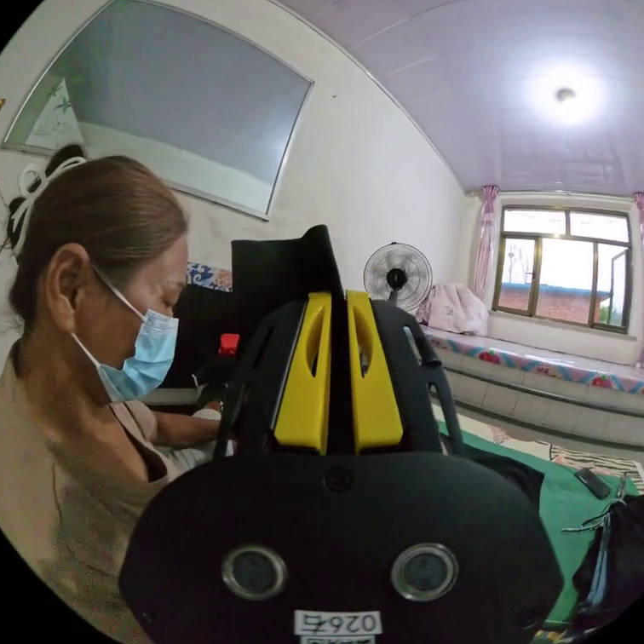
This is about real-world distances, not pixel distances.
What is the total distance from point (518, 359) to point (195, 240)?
2870 millimetres

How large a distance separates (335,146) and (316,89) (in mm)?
658

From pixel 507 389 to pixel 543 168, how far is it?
3695 millimetres

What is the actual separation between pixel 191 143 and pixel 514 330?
523.4 centimetres

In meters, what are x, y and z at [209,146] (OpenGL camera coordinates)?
(-0.914, 1.303, -1.432)

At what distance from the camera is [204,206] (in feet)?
5.148

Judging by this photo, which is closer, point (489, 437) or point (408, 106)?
point (489, 437)

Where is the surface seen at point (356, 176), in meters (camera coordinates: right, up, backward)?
(0.354, 1.584, -2.300)

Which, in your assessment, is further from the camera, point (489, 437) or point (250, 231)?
point (250, 231)

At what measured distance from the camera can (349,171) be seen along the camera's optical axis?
2.225 m

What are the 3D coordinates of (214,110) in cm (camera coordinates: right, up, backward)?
(-91.5, 161.8, -132.6)

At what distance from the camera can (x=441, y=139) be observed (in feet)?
9.103

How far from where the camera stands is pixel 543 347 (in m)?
3.062

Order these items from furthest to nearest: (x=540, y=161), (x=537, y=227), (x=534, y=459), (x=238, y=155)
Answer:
(x=537, y=227) > (x=540, y=161) > (x=238, y=155) > (x=534, y=459)

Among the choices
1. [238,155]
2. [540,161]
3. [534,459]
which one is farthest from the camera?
[540,161]

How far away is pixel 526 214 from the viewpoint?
331.2 cm

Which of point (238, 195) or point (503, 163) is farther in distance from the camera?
point (503, 163)

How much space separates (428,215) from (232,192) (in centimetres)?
297.4

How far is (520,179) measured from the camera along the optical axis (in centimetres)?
286.4

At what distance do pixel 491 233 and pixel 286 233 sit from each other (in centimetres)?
410.3

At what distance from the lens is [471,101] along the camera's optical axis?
180.9 centimetres

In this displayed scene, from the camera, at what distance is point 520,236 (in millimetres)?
3487

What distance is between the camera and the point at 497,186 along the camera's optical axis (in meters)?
3.389
